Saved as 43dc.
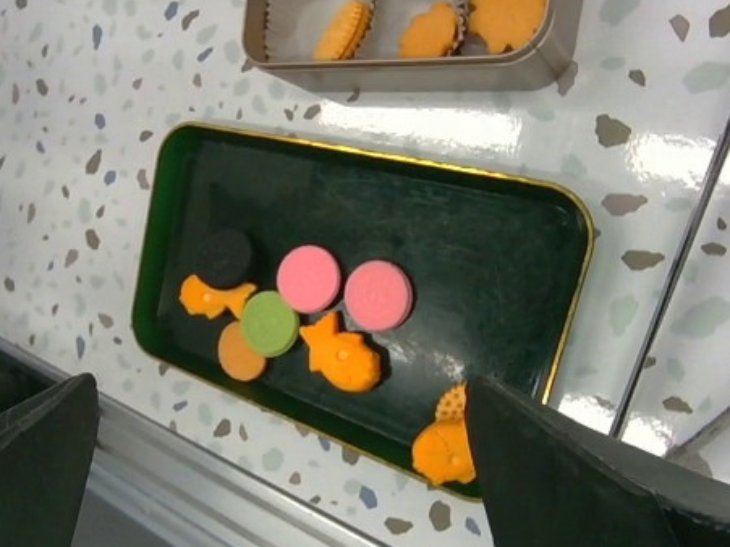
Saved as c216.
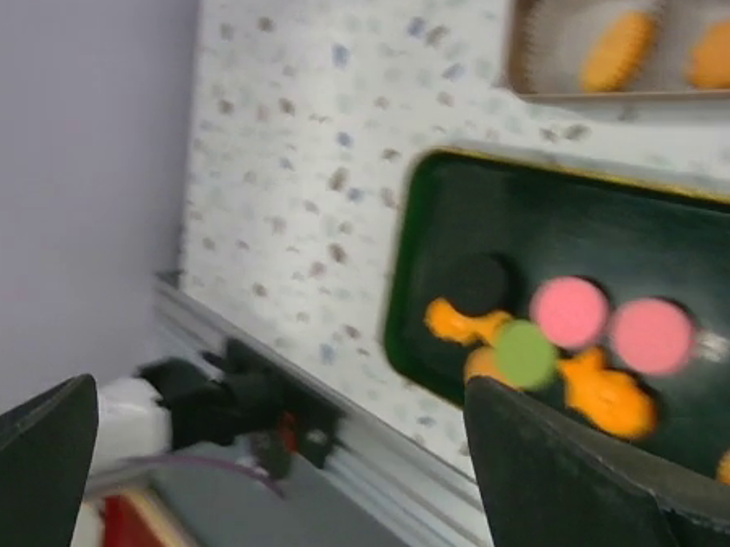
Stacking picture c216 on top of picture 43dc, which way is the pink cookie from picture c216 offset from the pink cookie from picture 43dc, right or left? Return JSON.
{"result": "right"}

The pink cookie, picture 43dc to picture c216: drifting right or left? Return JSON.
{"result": "right"}

